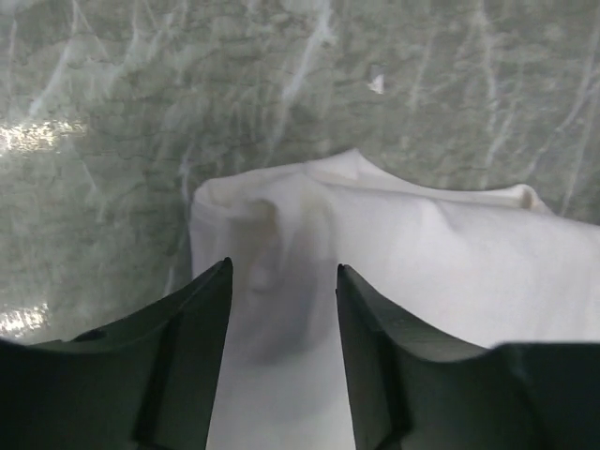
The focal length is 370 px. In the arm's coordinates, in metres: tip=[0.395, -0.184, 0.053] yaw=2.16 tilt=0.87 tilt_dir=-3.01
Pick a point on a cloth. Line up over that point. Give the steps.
Cloth: pixel (494, 269)
Where the gripper would land: (260, 259)
Offset right in the picture ≈ 0.146 m
Offset up in the picture ≈ -0.016 m
Picture right, in the arm's axes = (cos(yaw), sin(yaw)) = (cos(2.16), sin(2.16)) = (-0.556, 0.831)
Picture up, in the arm's axes = (-sin(yaw), cos(yaw)) = (-0.831, -0.556)
Move = offset right × picture right + offset up × picture up = 0.146 × (-0.556, 0.831) + (-0.016) × (-0.831, -0.556) = (-0.068, 0.130) m
Target = tip + move = (0.395, -0.184) + (-0.068, 0.130) = (0.327, -0.054) m
Length of the move = √((-0.068)² + 0.130²) = 0.147 m
Already lined up (within 0.02 m)? 0.147 ≥ 0.02, so no
